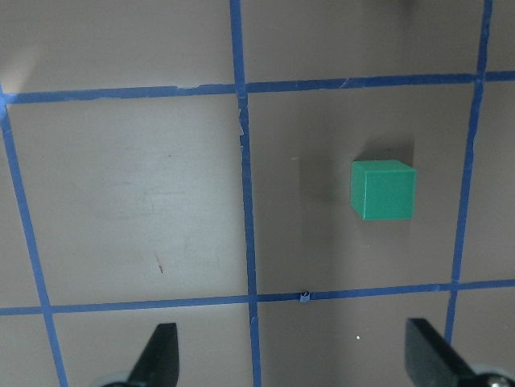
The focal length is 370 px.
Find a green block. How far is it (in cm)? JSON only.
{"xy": [381, 185], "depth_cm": 36.3}
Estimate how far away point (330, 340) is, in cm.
46.4
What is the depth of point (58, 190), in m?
0.398
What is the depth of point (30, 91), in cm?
36.8
